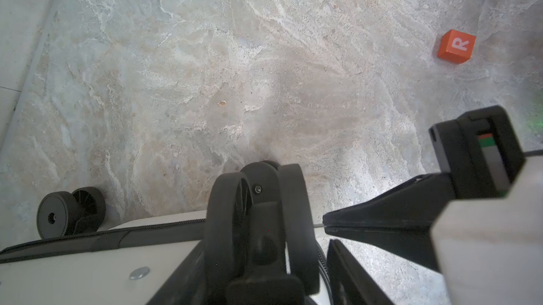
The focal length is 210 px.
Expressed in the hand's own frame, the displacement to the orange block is 8.9 in to the right, 2.1 in up and 8.1 in forward.
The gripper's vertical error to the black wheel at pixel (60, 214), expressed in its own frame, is 4.5 in down.
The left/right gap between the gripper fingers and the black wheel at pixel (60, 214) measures 10.1 in to the left.
